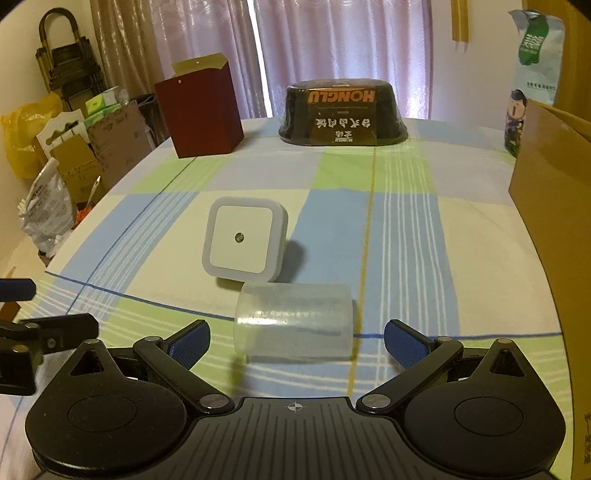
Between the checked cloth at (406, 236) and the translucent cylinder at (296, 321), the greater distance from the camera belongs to the checked cloth.
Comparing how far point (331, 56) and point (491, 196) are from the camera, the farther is point (331, 56).
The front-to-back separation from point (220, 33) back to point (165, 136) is 49.3 cm.
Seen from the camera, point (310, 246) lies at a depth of 24.2 cm.
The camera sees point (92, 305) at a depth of 22.2 cm.
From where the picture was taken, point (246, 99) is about 124.3 cm away.
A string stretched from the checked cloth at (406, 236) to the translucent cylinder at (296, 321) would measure 13.5 cm.
